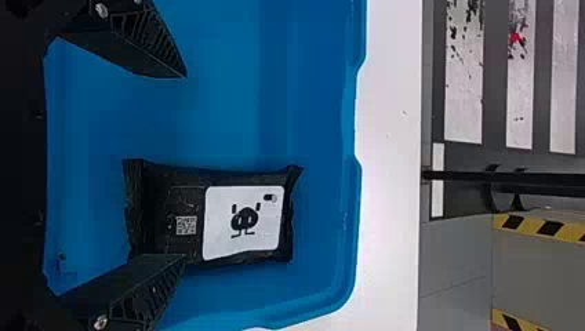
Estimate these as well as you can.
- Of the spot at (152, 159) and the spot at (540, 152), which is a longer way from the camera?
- The spot at (540, 152)
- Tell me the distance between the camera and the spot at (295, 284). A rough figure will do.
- 24cm
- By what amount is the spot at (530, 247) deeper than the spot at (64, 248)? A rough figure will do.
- 162cm
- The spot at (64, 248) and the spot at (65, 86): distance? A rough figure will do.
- 11cm
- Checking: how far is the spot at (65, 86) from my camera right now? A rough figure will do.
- 21cm
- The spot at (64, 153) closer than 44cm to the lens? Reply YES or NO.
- YES
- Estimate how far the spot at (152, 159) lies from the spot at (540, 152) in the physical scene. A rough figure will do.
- 299cm
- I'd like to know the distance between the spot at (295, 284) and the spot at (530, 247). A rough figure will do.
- 218cm
